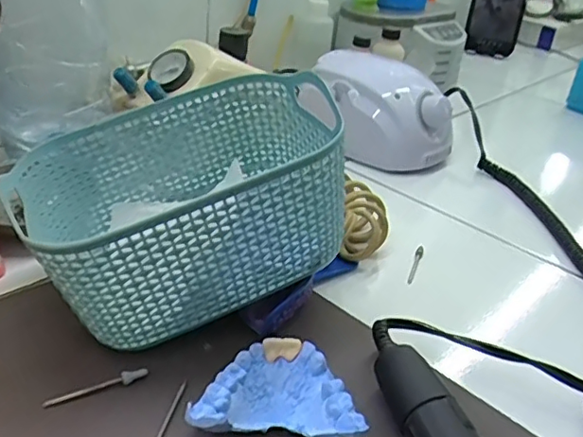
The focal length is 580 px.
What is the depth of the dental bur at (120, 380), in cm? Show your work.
Edges: (44, 408), (147, 369)
True size ≈ 5.3 cm
Size in pixels = √((147 - 44)² + (408 - 369)²) = 110 px
Distance = focal length · true size / size in pixels = 580 · 5.3 / 110 = 27.9 cm
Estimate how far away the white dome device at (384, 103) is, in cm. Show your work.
Edges: (299, 102), (450, 103)
True size ≈ 14.5 cm
Size in pixels = √((450 - 299)² + (103 - 102)²) = 151 px
Distance = focal length · true size / size in pixels = 580 · 14.5 / 151 = 55.7 cm
